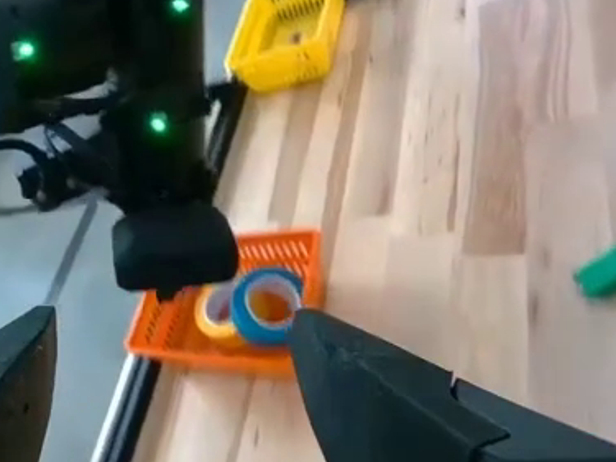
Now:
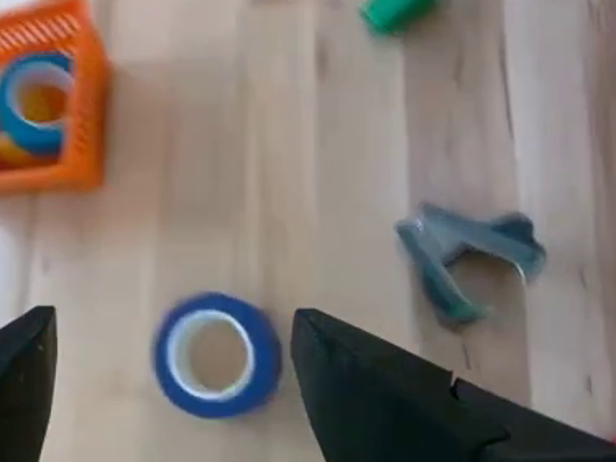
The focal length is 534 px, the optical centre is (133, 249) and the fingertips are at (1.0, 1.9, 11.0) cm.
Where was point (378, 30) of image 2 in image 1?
[592, 293]
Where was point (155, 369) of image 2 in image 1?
out of view
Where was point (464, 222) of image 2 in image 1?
out of view
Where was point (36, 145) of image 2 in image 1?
[262, 338]
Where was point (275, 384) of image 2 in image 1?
out of view
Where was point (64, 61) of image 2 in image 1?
[293, 277]
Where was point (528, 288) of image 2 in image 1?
out of view
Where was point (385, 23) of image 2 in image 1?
[599, 289]
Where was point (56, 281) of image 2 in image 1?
[265, 452]
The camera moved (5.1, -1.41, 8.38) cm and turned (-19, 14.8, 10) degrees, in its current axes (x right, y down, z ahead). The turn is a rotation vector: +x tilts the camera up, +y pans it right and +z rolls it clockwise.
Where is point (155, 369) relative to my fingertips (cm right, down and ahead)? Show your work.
Same point in image 1: out of view, so can't triangulate
Depth ≈ 27.3 cm
Right of the camera = (x − centre x) × depth ÷ focal length = (155 − 133) × 27.3 ÷ 534 = 1.1 cm
Down from the camera = (y − centre y) × depth ÷ focal length = (369 − 249) × 27.3 ÷ 534 = 6.1 cm
Offset = (right, down, depth) − fingertips = (1.1, 6.1, 27.3) − (1.0, 1.9, 11.0) = (0.1, 4.2, 16.3) cm
Is that point where the fingertips would close? no
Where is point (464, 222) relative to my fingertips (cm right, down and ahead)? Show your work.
Same point in image 1: out of view, so can't triangulate
Depth ≈ 22.9 cm
Right of the camera ≈ 14.4 cm
Down from the camera ≈ -1.2 cm
Offset = (right, down, depth) − fingertips = (14.4, -1.2, 22.9) − (1.0, 1.9, 11.0) = (13.4, -3.1, 11.9) cm
Is that point where the fingertips would close? no
